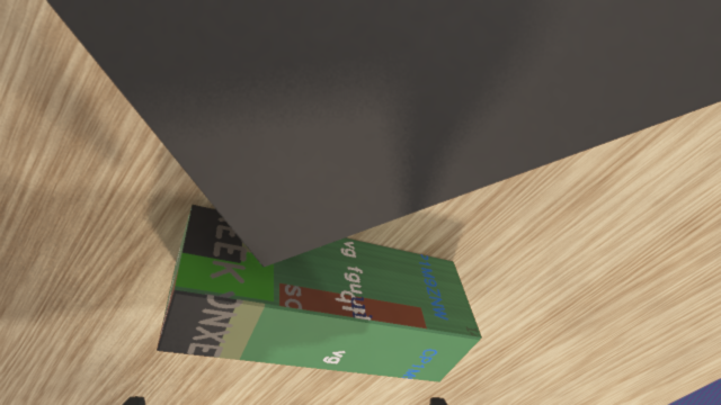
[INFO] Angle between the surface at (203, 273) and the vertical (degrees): 0
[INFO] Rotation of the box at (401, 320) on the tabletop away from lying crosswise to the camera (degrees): 24
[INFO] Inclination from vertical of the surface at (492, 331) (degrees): 90
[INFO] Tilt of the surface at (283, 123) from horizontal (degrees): 0
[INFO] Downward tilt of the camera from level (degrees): 49
